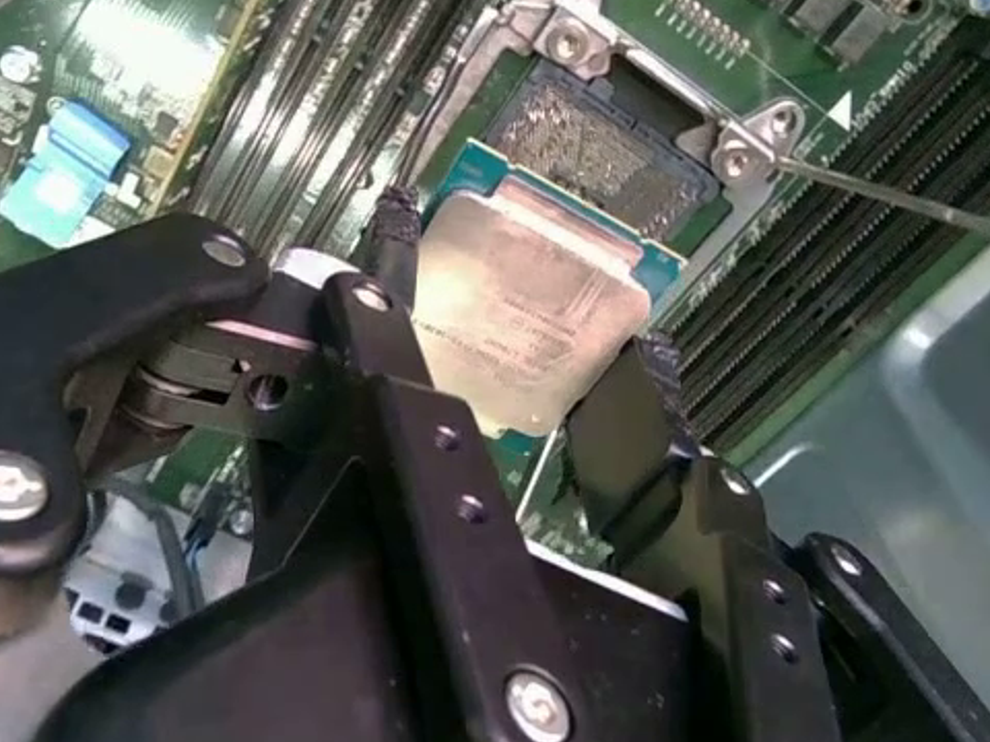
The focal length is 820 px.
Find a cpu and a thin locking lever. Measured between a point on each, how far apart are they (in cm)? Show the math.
Cpu: at (533, 301), depth ≈ 14.4 cm
Thin locking lever: at (947, 215), depth ≈ 13.7 cm
Offset across the image ≈ 7.1 cm
Depth offset = 14.4 - 13.7 = 0.7 cm
Straight-line distance = sqrt(offset across the image^2 + depth offset^2) = sqrt(7.1^2 + 0.7^2) = 7.1 cm
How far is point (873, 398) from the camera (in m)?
0.208
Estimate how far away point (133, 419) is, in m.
0.100
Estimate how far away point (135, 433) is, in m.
0.099
